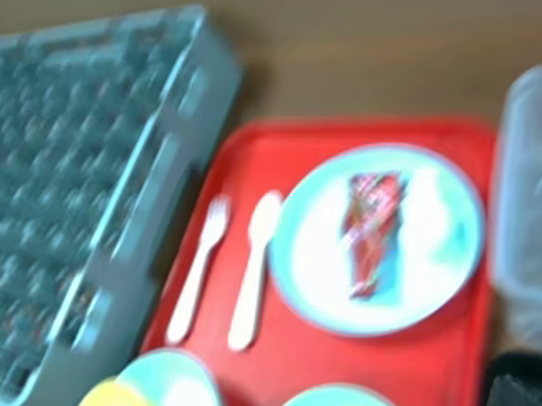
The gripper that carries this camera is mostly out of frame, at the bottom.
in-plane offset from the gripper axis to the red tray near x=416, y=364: 15.2 cm right, 22.5 cm down
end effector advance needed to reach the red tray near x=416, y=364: 26.6 cm
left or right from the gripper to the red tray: Right
